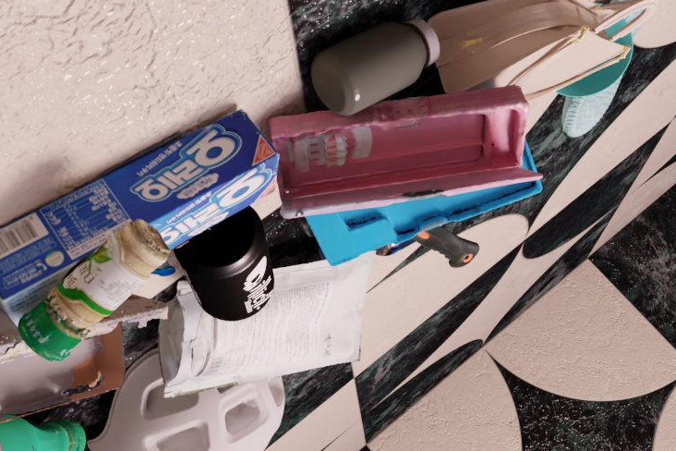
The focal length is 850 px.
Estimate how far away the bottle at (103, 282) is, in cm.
58.6
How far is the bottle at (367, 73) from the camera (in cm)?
72.9
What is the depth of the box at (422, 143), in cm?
75.0
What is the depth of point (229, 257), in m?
0.761
